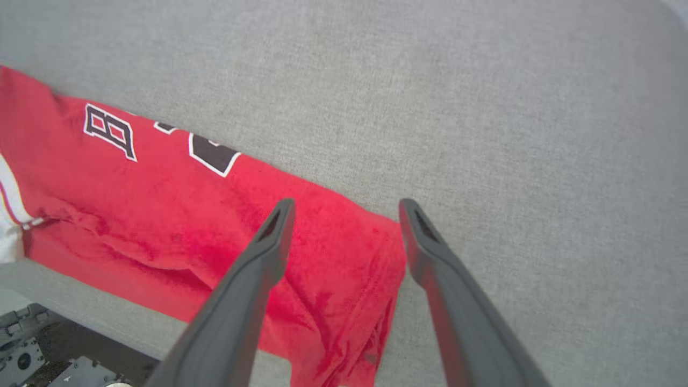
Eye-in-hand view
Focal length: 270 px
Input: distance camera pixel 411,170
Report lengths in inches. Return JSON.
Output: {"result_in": 8.1}
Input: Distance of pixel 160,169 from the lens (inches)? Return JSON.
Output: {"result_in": 8.2}
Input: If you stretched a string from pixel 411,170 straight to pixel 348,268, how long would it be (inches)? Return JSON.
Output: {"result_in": 3.5}
